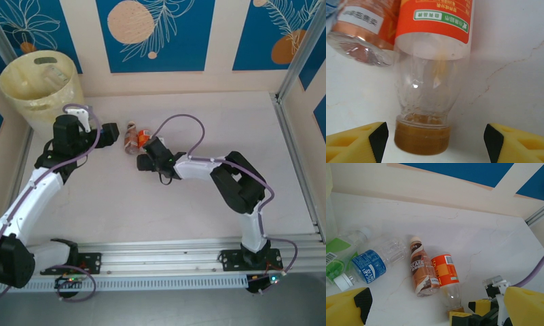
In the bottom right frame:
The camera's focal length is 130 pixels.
Question: Gripper tips nearest to the blue-labelled bottle seen at <369, 268> or the green-labelled bottle seen at <334, 256>?
Answer: the blue-labelled bottle

Question: What's the distance from my viewpoint to the brown-labelled bottle seen at <420, 268>? No need to be exact.
Answer: ~312 millimetres

Question: which way to nudge the arm for the brown-labelled bottle seen at <420, 268>, left or right
Answer: left

